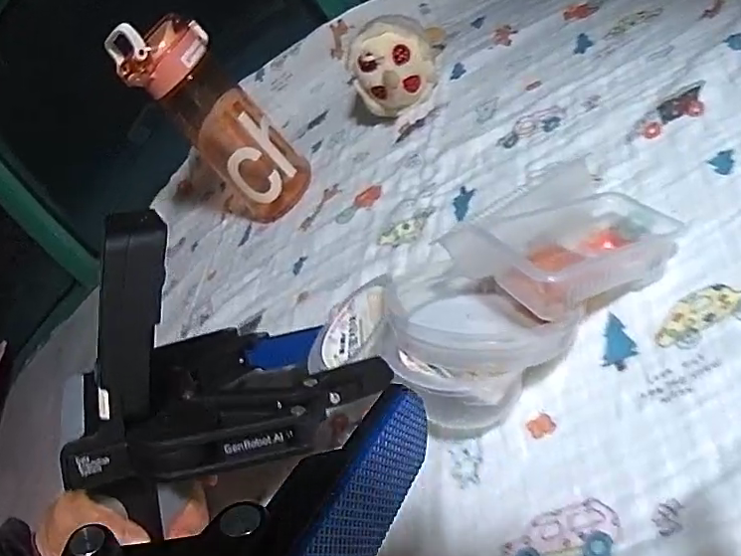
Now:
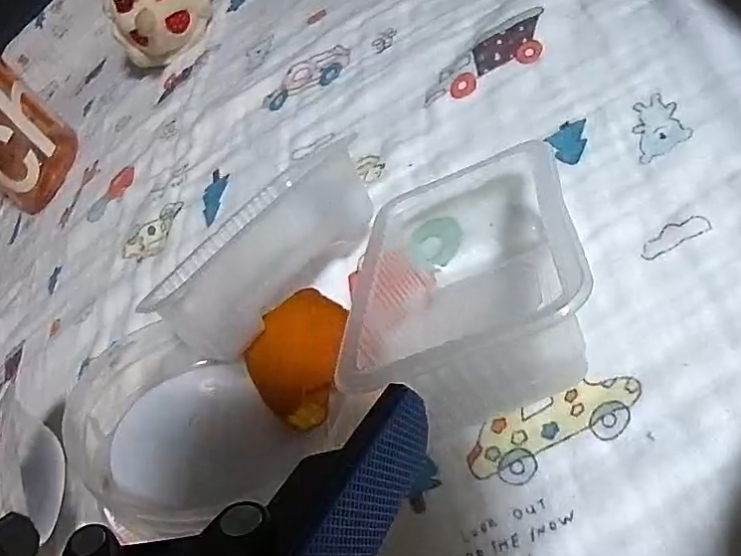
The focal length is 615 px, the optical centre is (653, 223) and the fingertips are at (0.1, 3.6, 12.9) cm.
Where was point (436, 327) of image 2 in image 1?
[637, 266]
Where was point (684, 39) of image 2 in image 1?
out of view
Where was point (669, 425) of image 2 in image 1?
out of view
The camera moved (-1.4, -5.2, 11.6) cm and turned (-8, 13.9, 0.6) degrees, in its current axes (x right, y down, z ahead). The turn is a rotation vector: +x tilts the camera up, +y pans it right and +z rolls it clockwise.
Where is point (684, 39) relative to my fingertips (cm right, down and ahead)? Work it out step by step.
Match in image 1: out of view, so can't triangulate
Depth by eye ≈ 22.2 cm
Right of the camera ≈ 1.2 cm
Down from the camera ≈ -6.9 cm
Offset = (right, down, depth) - fingertips = (1.2, -6.9, 22.2) - (0.1, 3.6, 12.9) = (1.1, -10.5, 9.3) cm
Between the fingers? no
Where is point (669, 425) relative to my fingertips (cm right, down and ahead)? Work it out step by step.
Match in image 1: out of view, so can't triangulate
Depth by eye ≈ 15.0 cm
Right of the camera ≈ 0.4 cm
Down from the camera ≈ 5.1 cm
Offset = (right, down, depth) - fingertips = (0.4, 5.1, 15.0) - (0.1, 3.6, 12.9) = (0.3, 1.5, 2.1) cm
Between the fingers? no
